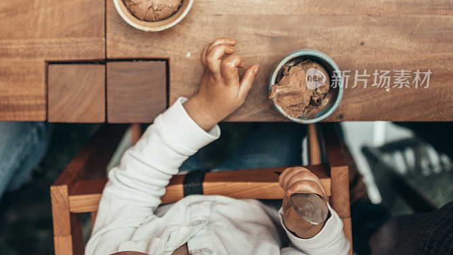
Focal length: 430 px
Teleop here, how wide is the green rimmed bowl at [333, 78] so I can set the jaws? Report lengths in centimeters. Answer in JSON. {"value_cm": 8.3}
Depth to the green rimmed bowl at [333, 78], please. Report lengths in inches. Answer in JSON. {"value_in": 19.3}
